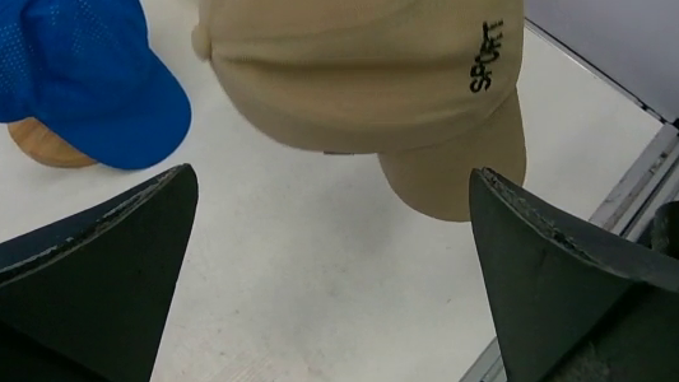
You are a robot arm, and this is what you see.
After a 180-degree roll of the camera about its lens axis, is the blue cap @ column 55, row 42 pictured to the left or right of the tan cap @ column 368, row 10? Right.
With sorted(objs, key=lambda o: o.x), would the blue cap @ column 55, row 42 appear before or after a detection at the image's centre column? Before.
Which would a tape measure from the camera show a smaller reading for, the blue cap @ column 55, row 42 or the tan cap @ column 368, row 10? The tan cap.
